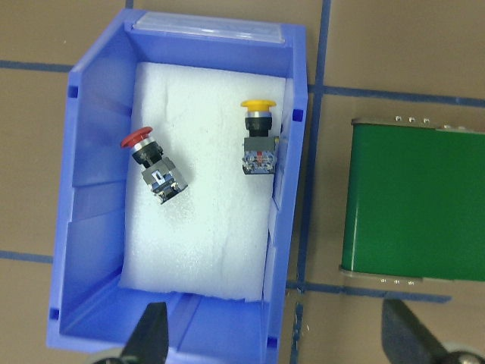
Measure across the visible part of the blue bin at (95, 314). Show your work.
True span ~ 31.2 cm
Edge pixels: (167, 303), (194, 17)
Span in pixels = sqrt((194 - 167)**2 + (303 - 17)**2) = 287 px
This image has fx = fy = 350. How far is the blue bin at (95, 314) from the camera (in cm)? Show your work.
Distance = focal length * true span / span in pixels = 350 * 31.2 / 287 = 38.0 cm
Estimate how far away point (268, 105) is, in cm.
37.0
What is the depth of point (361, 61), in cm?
41.5
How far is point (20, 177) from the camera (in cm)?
43.5
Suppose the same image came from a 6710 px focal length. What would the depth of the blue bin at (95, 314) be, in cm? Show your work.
Distance = focal length * true span / span in pixels = 6710 * 31.2 / 287 = 729.4 cm
